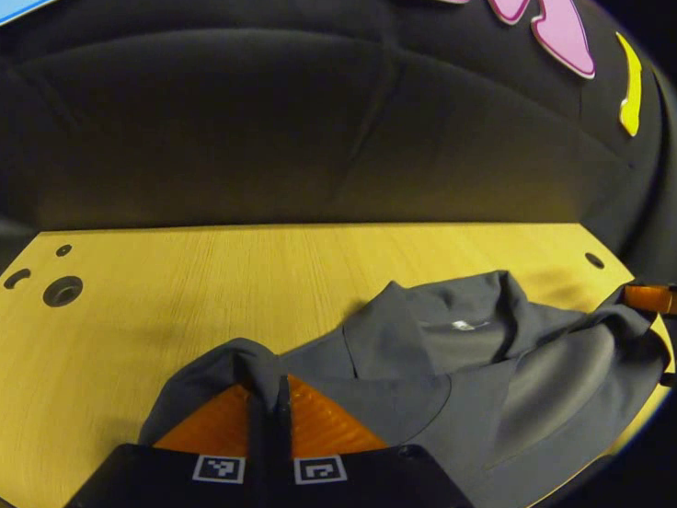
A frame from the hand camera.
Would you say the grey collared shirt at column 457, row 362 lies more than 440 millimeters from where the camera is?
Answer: nope
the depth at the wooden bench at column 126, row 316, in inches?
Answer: Maybe 8.3 inches.
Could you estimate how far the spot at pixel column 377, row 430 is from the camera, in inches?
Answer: The camera is 6.7 inches from the spot at pixel column 377, row 430.
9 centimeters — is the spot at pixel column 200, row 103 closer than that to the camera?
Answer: nope
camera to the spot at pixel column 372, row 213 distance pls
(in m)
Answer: That's 0.372 meters.
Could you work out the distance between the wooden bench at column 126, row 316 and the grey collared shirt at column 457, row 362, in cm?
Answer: Somewhere around 30.1 centimeters.
